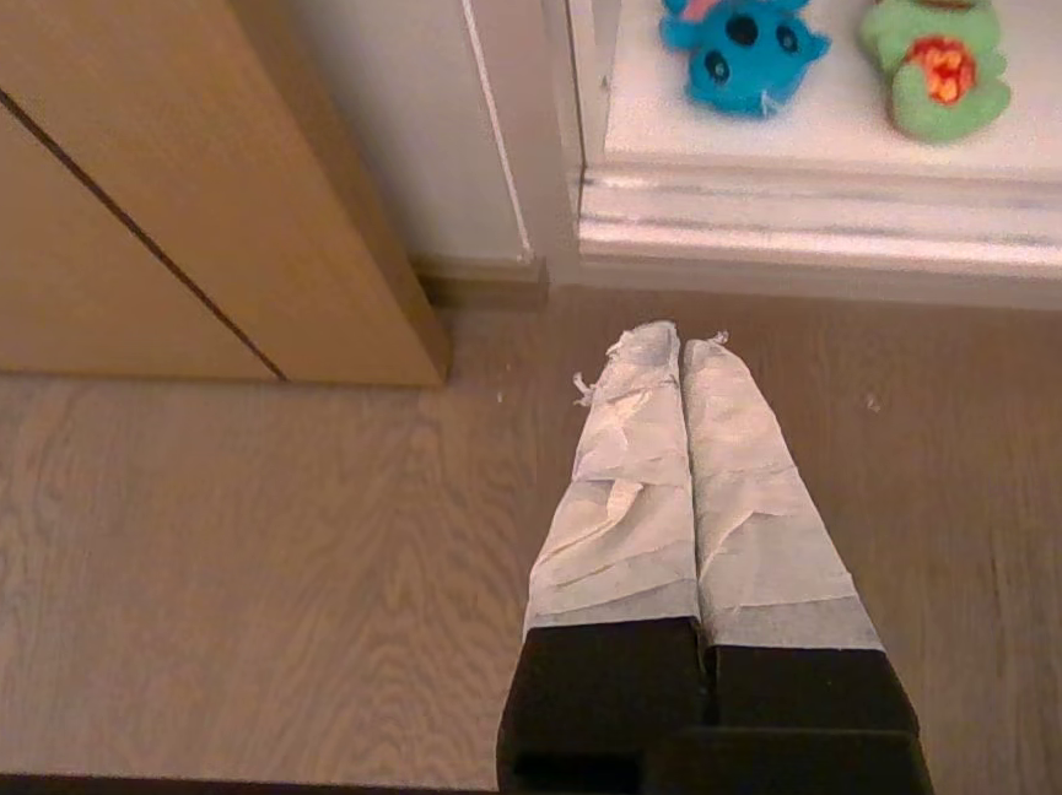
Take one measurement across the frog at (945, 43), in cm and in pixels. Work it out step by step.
Actual span ≈ 11.1 cm
Edges: (879, 70), (999, 23)
Span in pixels = √((999 − 879)² + (70 − 23)²) = 129 px
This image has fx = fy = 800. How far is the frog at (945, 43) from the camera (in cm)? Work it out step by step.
Distance from the camera = focal length × actual span ÷ span in pixels = 800 × 11.1 ÷ 129 = 68.8 cm
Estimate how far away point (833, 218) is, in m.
0.73
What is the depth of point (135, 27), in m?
0.36
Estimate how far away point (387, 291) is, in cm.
57.6
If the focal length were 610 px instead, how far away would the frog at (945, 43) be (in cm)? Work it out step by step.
Distance from the camera = focal length × actual span ÷ span in pixels = 610 × 11.1 ÷ 129 = 52.5 cm
